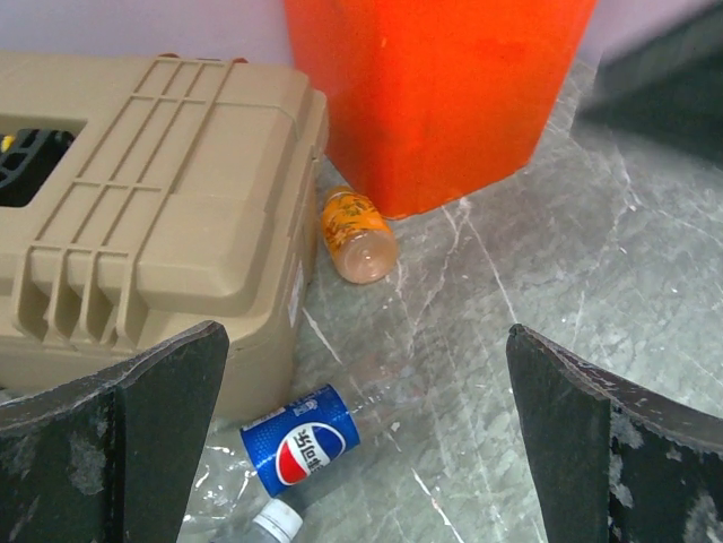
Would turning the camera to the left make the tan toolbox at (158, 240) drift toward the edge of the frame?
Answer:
no
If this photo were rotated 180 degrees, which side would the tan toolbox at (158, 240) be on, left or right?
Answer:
right
